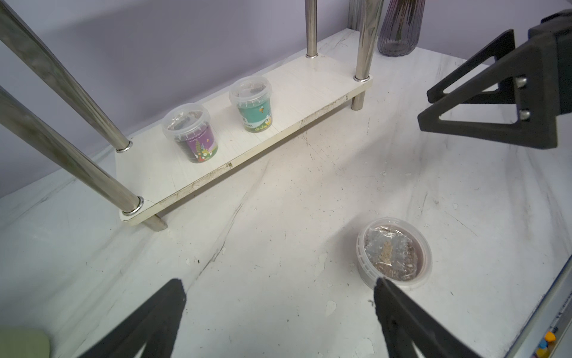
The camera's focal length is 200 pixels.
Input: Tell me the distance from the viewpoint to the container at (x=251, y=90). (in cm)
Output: 32.6 centimetres.
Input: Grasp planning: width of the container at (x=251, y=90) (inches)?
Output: roughly 2.2 inches
